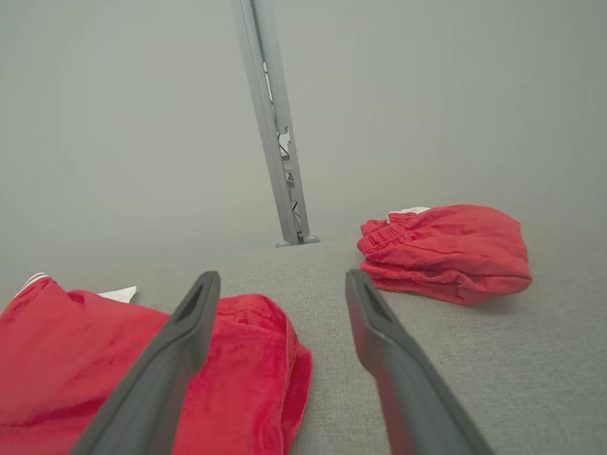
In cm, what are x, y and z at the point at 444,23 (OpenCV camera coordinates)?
(26.0, -37.8, 58.9)

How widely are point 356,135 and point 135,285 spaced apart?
51.7cm

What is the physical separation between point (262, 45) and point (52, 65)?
45.5 centimetres

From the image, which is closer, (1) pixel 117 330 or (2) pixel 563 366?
(2) pixel 563 366

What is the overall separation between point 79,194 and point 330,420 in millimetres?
812

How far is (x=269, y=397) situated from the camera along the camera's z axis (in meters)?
0.202

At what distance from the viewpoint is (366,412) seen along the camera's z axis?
206 millimetres

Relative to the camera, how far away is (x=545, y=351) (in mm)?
233

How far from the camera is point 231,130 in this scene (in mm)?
673

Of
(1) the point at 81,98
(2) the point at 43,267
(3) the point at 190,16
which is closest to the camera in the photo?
(3) the point at 190,16

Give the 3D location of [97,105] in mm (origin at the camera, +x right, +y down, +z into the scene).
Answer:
(-454, -269, 652)

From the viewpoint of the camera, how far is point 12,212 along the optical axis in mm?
759

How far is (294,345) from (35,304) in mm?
313

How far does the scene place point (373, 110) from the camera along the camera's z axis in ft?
2.165

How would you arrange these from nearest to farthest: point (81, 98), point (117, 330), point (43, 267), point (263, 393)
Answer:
point (263, 393), point (117, 330), point (81, 98), point (43, 267)

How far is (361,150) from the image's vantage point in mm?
696

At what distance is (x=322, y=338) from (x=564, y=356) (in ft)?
0.564

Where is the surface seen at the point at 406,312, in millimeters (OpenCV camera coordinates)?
(92, 76, 286)

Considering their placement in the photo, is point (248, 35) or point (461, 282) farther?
point (248, 35)

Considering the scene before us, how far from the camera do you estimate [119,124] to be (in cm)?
66.9

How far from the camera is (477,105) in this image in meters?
0.646

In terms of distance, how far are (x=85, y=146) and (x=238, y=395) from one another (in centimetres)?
73.4

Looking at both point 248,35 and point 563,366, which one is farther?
point 248,35
